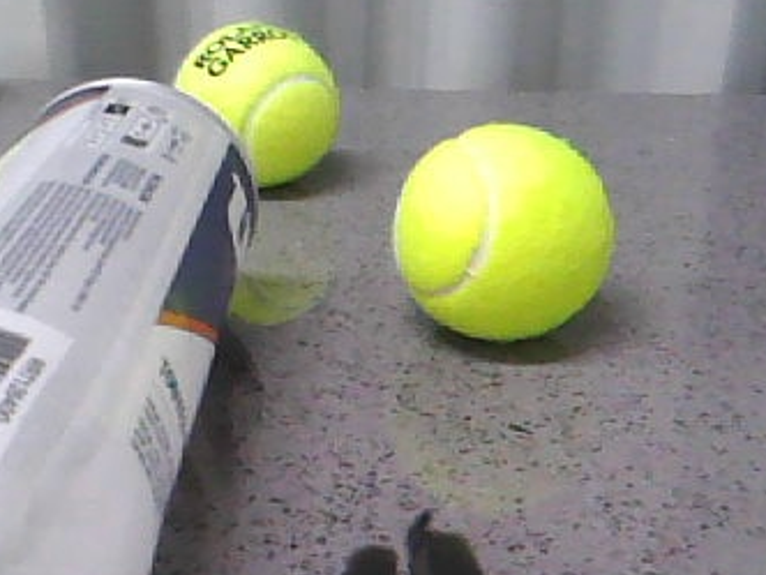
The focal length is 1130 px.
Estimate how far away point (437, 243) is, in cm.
30.4
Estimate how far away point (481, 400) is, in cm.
30.7
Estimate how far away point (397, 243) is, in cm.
32.3
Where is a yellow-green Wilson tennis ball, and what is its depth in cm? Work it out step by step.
Pixel: (250, 70)
Endpoints: (215, 31), (320, 157)
Size in pixels = √((320 - 215)² + (157 - 31)²) = 164 px
Physical size ≈ 6.2 cm
Distance from the camera = focal length · physical size / size in pixels = 1130 · 6.2 / 164 = 42.7 cm
